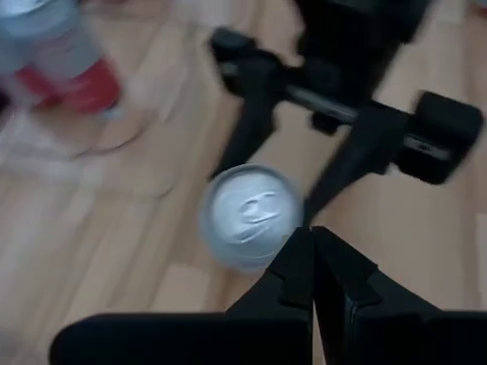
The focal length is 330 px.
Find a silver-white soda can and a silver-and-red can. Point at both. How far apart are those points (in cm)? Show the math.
Silver-white soda can: pixel (252, 203), depth ≈ 18.3 cm
Silver-and-red can: pixel (45, 24), depth ≈ 26.9 cm
Gap in the image plane ≈ 22.8 cm
Depth gap = 26.9 - 18.3 = 8.6 cm
Total distance = √(gap in the image plane² + depth gap²) = √(22.8² + 8.6²) = 24.4 cm
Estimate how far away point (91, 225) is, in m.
0.314
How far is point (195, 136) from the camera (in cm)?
35.8
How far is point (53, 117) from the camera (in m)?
0.373
